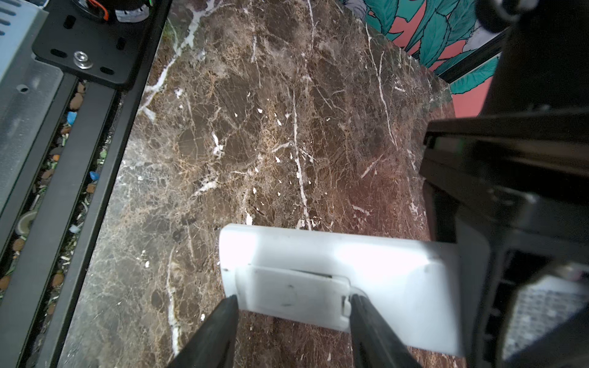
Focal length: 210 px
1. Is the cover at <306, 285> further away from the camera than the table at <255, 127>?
no
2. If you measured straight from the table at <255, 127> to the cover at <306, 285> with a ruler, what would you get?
It's about 8.9 inches.
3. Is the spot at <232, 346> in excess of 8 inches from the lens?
no
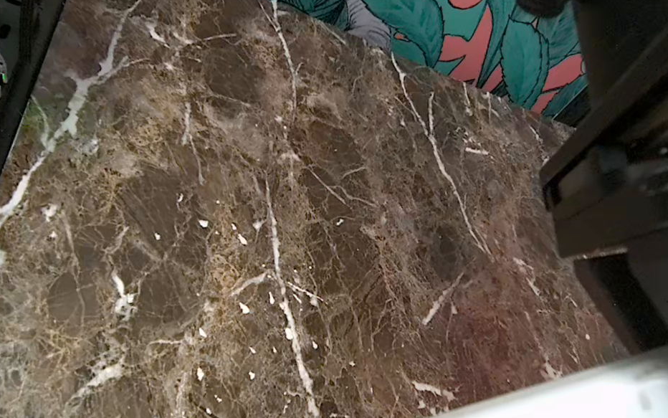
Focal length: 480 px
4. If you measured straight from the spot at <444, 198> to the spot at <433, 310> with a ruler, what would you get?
It's about 5.6 inches.
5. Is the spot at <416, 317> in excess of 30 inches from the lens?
no
